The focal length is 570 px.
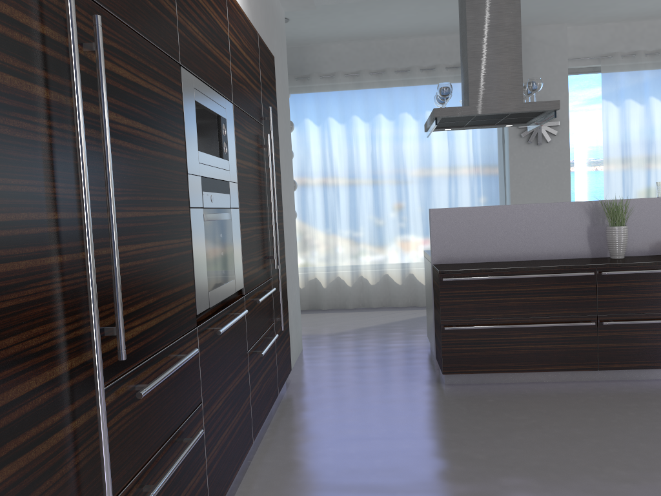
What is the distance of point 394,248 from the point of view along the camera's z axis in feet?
24.7

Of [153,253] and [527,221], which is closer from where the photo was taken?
[153,253]

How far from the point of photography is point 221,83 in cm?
275

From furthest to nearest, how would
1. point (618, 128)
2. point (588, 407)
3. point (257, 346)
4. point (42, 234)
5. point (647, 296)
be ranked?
point (618, 128) → point (647, 296) → point (588, 407) → point (257, 346) → point (42, 234)

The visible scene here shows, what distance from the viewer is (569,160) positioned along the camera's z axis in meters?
7.22

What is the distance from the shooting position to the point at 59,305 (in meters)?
1.28

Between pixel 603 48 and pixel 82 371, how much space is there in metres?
7.68

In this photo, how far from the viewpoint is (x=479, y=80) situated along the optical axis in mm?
4531

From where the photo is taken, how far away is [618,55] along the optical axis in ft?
23.4

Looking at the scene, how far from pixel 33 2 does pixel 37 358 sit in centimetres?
76

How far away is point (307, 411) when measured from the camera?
382 cm

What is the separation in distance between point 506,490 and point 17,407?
87.8 inches

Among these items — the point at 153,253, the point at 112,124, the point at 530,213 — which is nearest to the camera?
the point at 112,124

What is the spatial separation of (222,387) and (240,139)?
133cm

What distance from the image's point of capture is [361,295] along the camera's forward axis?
25.1 feet

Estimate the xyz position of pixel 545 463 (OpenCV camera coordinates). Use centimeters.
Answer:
(109, 109, 289)

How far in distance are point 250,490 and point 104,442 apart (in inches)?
62.0

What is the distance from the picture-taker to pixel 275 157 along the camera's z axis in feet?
13.6

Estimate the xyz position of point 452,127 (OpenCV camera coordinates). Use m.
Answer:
(1.13, -1.12, 5.31)

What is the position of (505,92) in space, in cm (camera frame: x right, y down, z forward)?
(138, -123, 452)

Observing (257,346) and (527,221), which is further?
(527,221)

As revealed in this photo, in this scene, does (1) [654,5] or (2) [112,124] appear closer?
(2) [112,124]

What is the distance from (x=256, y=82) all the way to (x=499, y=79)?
205cm
